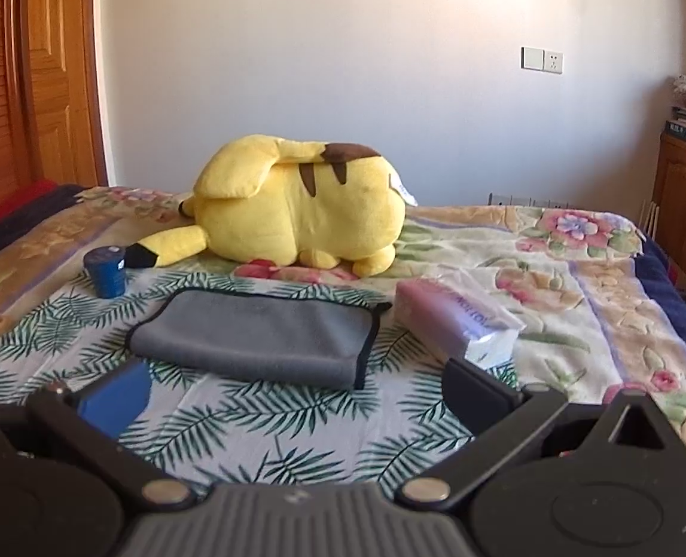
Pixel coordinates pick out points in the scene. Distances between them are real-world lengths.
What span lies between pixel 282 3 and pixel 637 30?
1.426m

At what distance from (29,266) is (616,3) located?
6.672 ft

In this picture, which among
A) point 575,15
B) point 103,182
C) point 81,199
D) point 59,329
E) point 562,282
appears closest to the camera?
point 59,329

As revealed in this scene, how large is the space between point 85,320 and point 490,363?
0.543 m

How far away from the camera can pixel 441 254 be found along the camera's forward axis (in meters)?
0.836

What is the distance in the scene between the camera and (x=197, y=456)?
0.368m

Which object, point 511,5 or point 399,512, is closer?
point 399,512

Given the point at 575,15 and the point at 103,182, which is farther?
the point at 103,182

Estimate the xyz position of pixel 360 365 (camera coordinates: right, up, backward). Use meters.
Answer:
(0.019, -0.091, -0.457)

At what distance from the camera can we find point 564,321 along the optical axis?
0.621 metres

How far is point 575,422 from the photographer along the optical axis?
0.079m

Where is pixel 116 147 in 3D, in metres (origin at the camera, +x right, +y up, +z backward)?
(-1.068, 0.620, -1.848)

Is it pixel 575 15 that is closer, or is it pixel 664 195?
pixel 575 15

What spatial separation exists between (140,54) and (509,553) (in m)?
2.078

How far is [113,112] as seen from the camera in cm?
176.5

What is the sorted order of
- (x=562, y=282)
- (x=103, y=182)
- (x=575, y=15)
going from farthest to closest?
1. (x=103, y=182)
2. (x=575, y=15)
3. (x=562, y=282)

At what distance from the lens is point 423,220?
0.953m

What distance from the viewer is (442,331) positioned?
1.662 ft

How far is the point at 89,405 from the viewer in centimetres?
8.5

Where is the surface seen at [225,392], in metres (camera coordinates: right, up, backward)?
(-0.124, -0.123, -0.451)

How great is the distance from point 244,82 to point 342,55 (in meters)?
0.413

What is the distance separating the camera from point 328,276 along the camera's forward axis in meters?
0.750

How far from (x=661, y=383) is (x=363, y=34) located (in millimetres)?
1494
